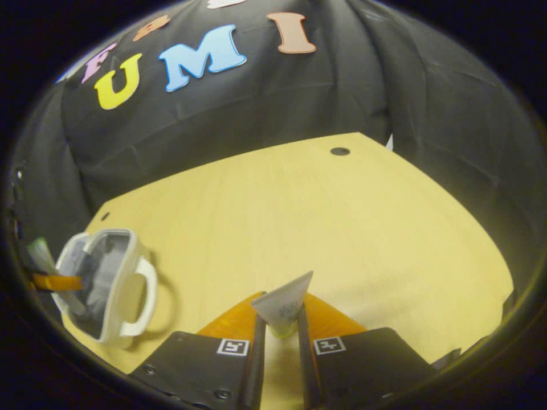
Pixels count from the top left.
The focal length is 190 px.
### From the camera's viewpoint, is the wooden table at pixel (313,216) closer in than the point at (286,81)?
Yes

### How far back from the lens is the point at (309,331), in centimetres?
I'd estimate 7.7 centimetres.

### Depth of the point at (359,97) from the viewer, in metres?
About 0.543 metres.

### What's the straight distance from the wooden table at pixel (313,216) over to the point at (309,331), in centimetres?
Around 21.4 centimetres, point to point.

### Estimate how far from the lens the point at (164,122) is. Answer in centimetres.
56.3 centimetres.

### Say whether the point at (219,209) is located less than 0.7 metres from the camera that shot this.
Yes

